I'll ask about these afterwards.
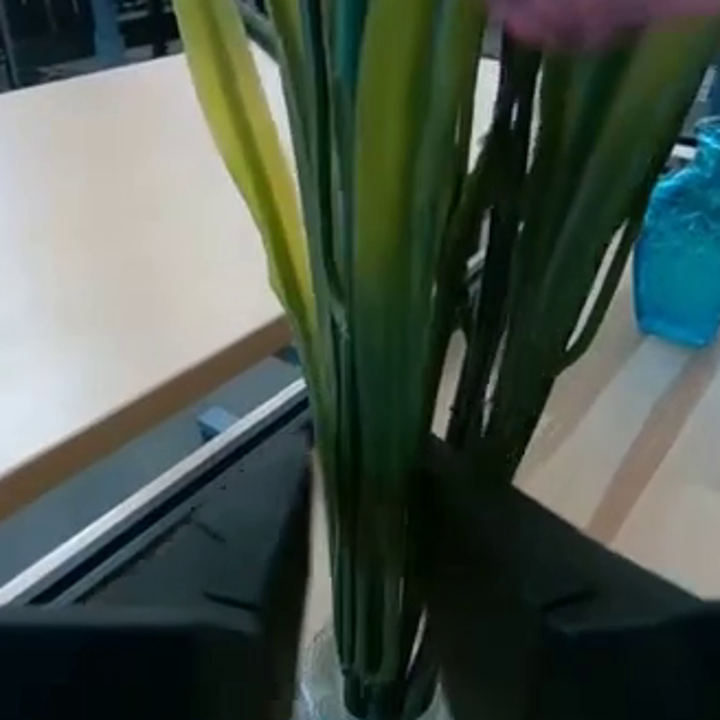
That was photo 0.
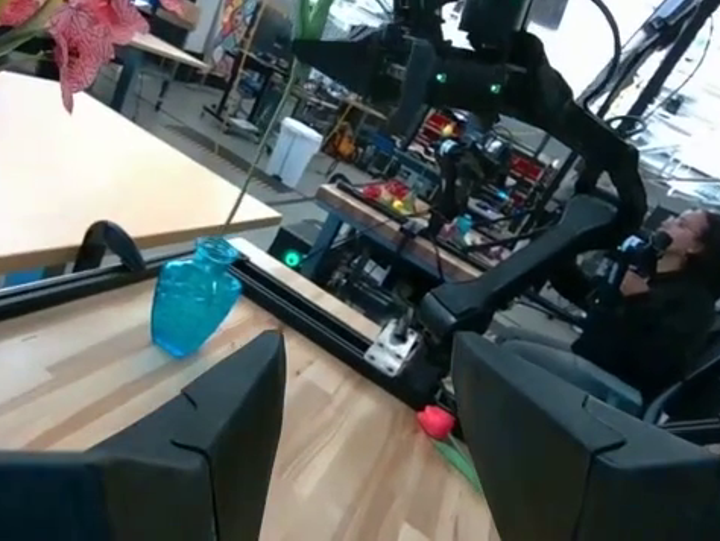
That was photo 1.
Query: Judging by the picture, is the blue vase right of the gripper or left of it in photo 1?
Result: left
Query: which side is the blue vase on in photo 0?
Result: right
